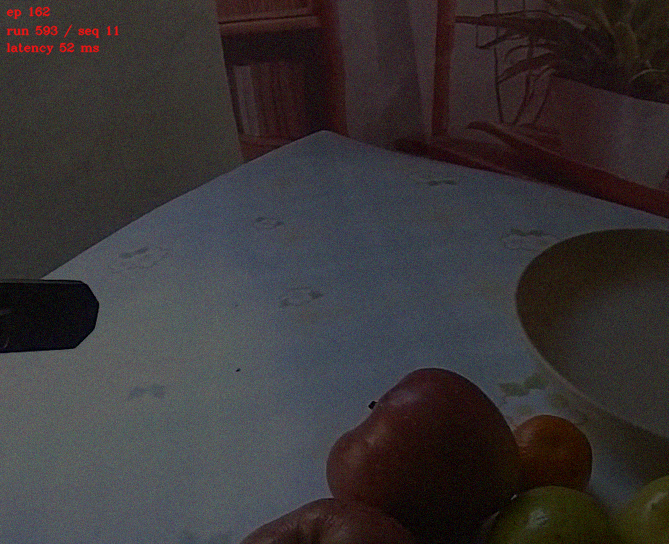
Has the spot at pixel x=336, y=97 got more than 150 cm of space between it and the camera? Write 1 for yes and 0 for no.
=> 0
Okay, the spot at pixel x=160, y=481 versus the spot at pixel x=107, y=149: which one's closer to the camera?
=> The spot at pixel x=160, y=481 is nearer the lens.
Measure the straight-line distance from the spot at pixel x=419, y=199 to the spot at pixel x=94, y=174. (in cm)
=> Best guess: 72.7 cm.
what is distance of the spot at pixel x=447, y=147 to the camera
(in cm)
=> Its depth is about 69.5 cm.
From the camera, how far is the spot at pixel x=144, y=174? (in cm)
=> The spot at pixel x=144, y=174 sits about 106.5 cm away.
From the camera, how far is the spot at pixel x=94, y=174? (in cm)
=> Estimated at 103.5 cm.
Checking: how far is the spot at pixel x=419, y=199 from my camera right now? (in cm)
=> Around 49.3 cm.
